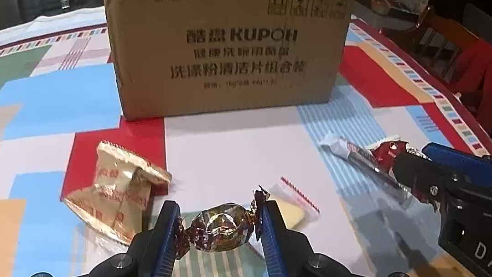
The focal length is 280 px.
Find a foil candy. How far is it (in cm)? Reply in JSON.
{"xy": [223, 228], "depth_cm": 10.7}
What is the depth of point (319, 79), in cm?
28.6
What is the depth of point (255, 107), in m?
0.30
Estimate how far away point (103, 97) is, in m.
0.32
